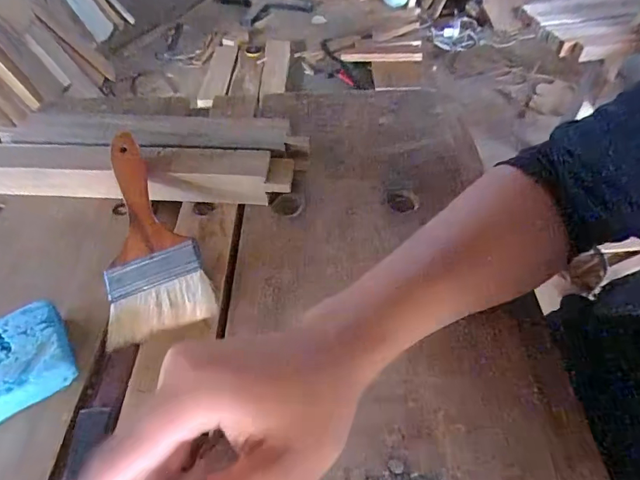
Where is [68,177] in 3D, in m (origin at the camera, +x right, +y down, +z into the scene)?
(-0.234, -0.058, 0.388)

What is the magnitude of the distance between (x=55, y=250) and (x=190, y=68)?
2352 mm

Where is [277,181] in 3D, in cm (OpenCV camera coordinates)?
(-3.8, -5.2, 38.1)

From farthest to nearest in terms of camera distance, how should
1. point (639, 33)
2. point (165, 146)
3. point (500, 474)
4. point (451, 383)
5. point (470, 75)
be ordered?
1. point (470, 75)
2. point (639, 33)
3. point (165, 146)
4. point (451, 383)
5. point (500, 474)

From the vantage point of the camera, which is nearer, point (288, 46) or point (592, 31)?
point (592, 31)

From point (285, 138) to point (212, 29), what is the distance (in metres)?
2.414

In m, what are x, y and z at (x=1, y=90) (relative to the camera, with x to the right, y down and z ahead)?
(-1.495, -0.701, 1.902)

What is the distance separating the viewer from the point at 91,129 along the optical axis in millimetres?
413

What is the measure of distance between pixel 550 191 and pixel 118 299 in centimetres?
31.3

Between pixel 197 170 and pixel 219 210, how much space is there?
1.65 inches

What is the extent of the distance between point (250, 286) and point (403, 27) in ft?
8.524

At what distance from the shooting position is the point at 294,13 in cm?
252.8

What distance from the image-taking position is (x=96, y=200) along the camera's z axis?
407 millimetres

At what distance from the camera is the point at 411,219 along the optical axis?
1.300 ft

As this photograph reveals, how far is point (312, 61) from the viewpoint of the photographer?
7.519ft

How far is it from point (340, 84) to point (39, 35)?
156.1 cm

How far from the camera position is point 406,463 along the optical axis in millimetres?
268

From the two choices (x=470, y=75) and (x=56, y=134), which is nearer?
(x=56, y=134)

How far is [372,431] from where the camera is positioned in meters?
0.276

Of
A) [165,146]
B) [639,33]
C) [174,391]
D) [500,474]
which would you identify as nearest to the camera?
[174,391]

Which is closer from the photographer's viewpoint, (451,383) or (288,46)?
(451,383)

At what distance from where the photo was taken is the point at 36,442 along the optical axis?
0.267 meters

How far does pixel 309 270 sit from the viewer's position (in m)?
0.351
